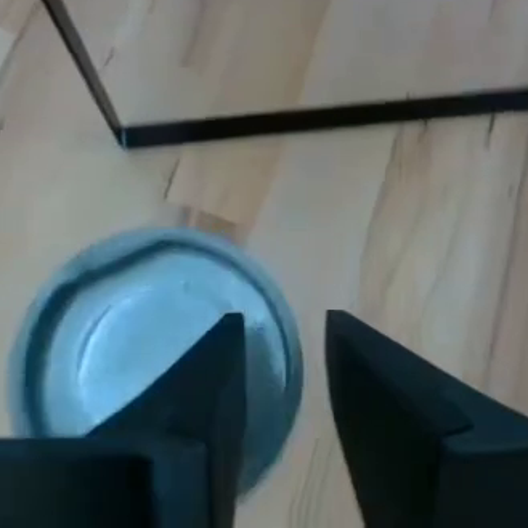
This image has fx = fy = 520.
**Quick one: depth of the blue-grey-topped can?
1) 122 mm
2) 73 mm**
1) 122 mm

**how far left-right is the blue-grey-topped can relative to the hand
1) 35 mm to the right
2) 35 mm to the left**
2) 35 mm to the left

